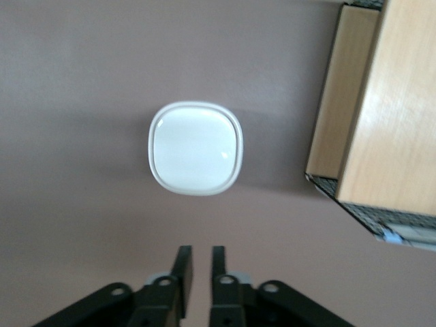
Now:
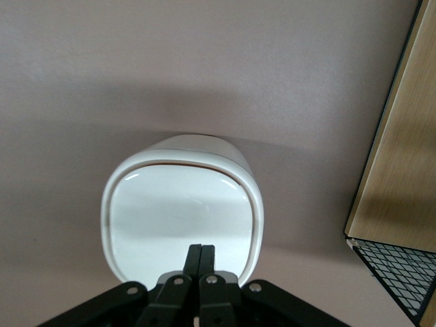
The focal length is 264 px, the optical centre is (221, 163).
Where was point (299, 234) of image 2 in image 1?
[273, 175]
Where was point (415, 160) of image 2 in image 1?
[345, 117]
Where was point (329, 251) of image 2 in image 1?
[295, 187]
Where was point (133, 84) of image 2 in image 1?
[159, 72]
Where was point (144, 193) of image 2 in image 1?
[174, 125]
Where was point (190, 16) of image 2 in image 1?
[196, 28]
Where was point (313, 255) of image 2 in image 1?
[284, 191]
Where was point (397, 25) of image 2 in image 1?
[326, 32]
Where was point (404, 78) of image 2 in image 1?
[332, 64]
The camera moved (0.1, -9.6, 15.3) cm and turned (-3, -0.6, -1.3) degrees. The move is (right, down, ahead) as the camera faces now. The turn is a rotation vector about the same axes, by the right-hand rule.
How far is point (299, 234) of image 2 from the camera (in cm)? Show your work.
In image 1: (273, 175)
Lens distortion: small
Without the rotation = (273, 175) rotated by (3, 0.6, 1.3) degrees = (276, 162)
Shift in y = 162 − 234 = -72 px
Pixels from centre = 162 − 163 = -1 px
Depth = (focal length × move down − pixels from centre × move ahead) ÷ shift = (264 × (-9.6) − (-1) × 15.3) ÷ (-72) = (-2534.4 − (-15.3)) ÷ (-72) = -2519.1 ÷ (-72) = 35.0 cm
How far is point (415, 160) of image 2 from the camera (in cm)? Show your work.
In image 1: (345, 117)
Lens distortion: small
Without the rotation = (345, 117) rotated by (3, 0.6, 1.3) degrees = (351, 105)
Shift in x = 351 − 415 = -64 px
Pixels from centre = 351 − 221 = 130 px
Depth = (focal length × move right − pixels from centre × move ahead) ÷ shift = (264 × 0.1 − 130 × 15.3) ÷ (-64) = (26.4 − 1989) ÷ (-64) = -1962.6 ÷ (-64) = 30.7 cm
